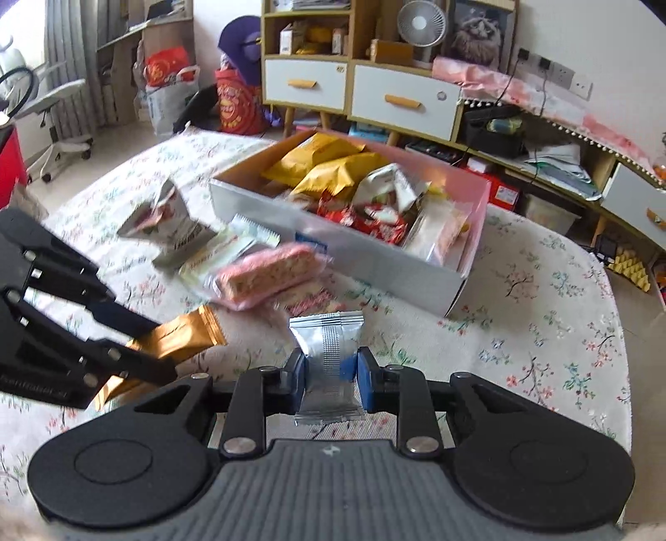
1. If the left and right halves of the photo were swapped, would the part of the floral cloth at pixel (533, 323) end up in the left half?
yes
2. Would the pink snack pack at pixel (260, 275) need a longer hook than the packet at pixel (327, 338) to pull it in to the camera?
yes
3. Dragging both straight at the camera, does the pink snack pack reach it after the packet at pixel (327, 338)?
yes
